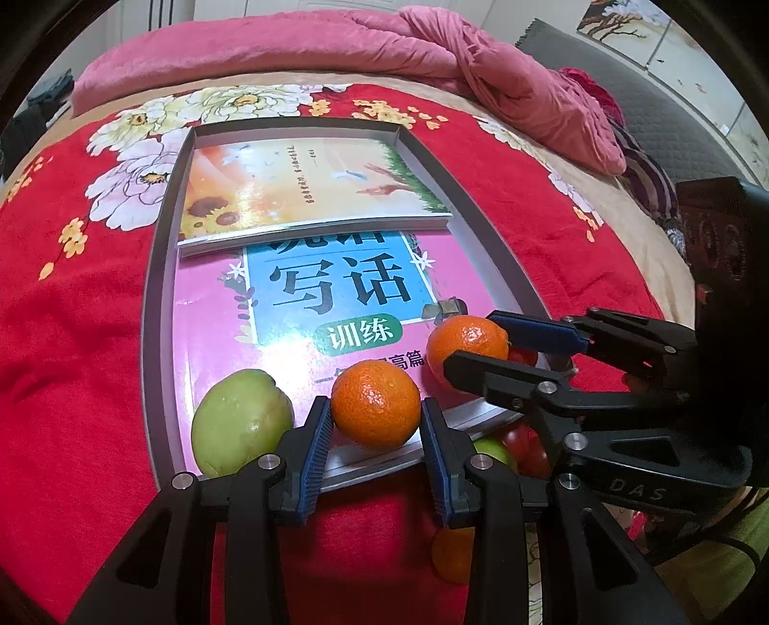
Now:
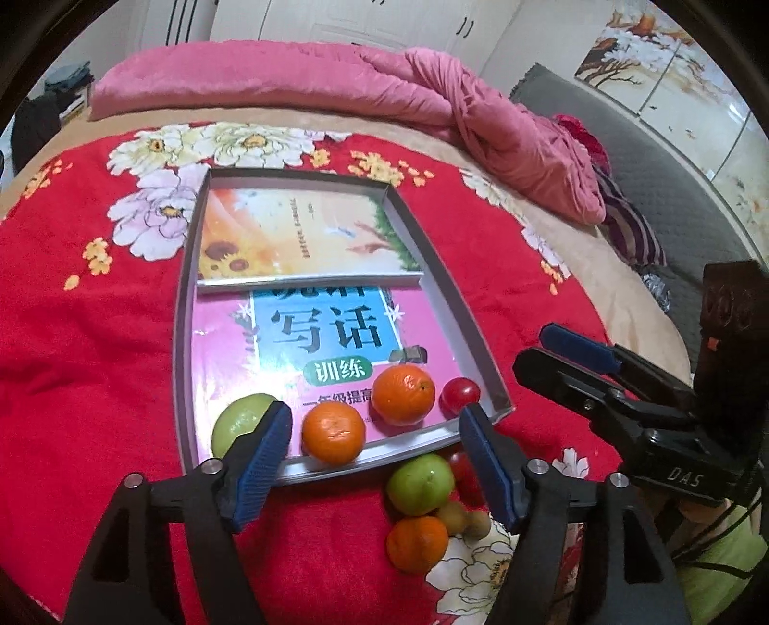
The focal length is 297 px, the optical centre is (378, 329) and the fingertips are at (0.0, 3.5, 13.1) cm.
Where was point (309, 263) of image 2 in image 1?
[313, 209]
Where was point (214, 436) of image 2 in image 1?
[194, 430]
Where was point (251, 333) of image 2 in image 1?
[245, 296]
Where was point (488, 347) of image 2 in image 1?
[538, 295]
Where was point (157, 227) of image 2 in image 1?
[138, 195]
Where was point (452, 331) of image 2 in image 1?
[493, 278]
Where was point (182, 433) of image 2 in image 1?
[154, 429]
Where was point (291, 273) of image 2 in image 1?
[291, 221]
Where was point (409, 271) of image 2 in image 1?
[435, 212]
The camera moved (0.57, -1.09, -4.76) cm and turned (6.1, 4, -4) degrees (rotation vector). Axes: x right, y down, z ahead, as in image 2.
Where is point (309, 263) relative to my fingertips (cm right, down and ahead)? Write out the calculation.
Same point in image 1: (313, 209)
Lens distortion: too large to triangulate
Depth by eye ≈ 24.4 cm
Right of the camera ≈ -5.9 cm
Down from the camera ≈ -5.6 cm
From the fingertips = (right, down, depth) − fingertips = (-5.9, -5.6, 24.4) − (0.0, 3.5, 13.1) = (-5.9, -9.1, 11.3) cm
Would the fingertips close on that exact spot? no
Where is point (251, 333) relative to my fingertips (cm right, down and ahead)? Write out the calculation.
Same point in image 1: (245, 296)
Lens distortion: small
Corrected for the turn = (245, 296) rotated by (-6.1, -4, 4) degrees = (222, 317)
Disparity in x = 222 − 251 = -29 px
Pixels from centre = 222 − 378 = -156 px
Depth = (focal length × move right − pixels from centre × move ahead) / disparity = (297 × 0.57 − (-156) × (-4.76)) / (-29) = (169.29 − 742.56) / (-29) = -573.27 / (-29) = 19.8 cm
Right of the camera ≈ -9.0 cm
Down from the camera ≈ 0.3 cm
From the fingertips = (right, down, depth) − fingertips = (-9.0, 0.3, 19.8) − (0.0, 3.5, 13.1) = (-9.0, -3.2, 6.7) cm
Would the fingertips close on that exact spot? no
